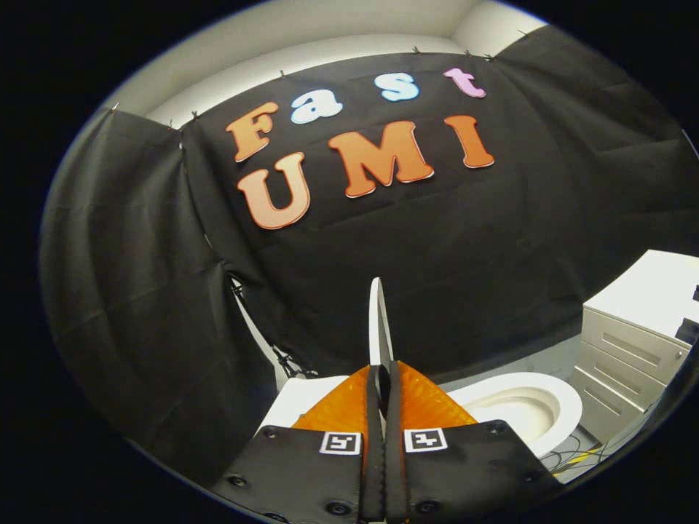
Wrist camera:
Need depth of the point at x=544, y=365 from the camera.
~0.902 metres
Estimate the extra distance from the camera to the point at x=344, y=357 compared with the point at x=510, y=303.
~0.257 metres
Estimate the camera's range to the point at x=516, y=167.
~0.874 metres
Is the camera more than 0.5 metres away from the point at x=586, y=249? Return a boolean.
True
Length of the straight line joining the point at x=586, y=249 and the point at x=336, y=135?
~1.504 metres
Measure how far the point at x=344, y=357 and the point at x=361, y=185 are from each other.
~1.047 metres
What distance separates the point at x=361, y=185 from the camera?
~0.981 metres
